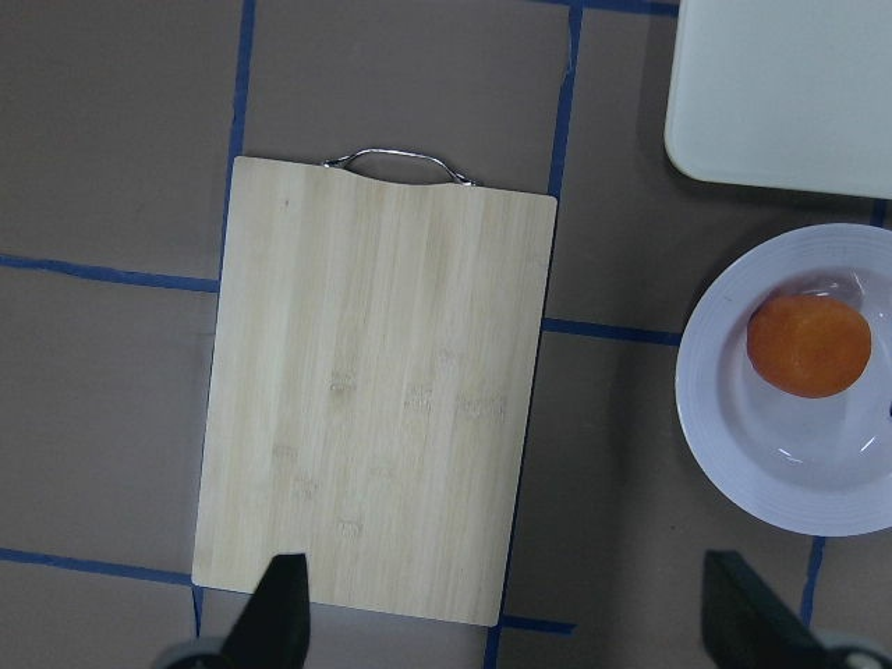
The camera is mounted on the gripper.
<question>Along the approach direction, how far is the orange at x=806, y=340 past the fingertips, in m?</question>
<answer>0.275 metres</answer>
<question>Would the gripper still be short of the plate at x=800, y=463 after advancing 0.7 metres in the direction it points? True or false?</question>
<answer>false</answer>
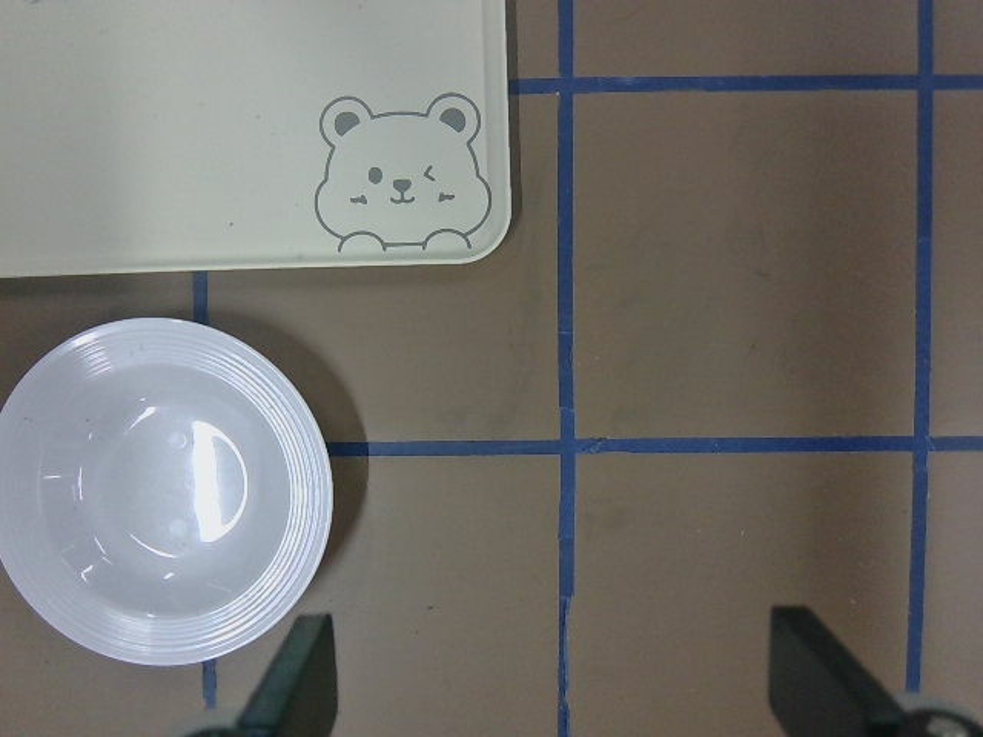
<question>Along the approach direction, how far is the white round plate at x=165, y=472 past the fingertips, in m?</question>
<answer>0.317 metres</answer>
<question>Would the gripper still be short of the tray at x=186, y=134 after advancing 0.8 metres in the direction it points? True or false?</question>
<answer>false</answer>
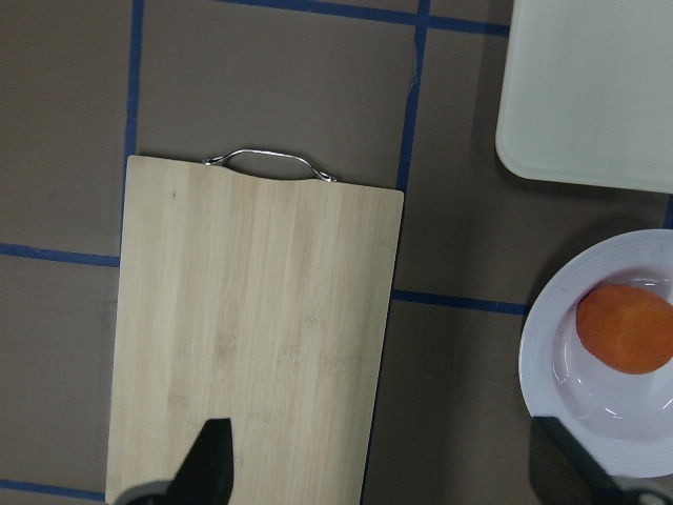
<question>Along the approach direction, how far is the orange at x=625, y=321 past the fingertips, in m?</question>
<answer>0.219 metres</answer>
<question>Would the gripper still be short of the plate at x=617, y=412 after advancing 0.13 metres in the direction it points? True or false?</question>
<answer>true</answer>
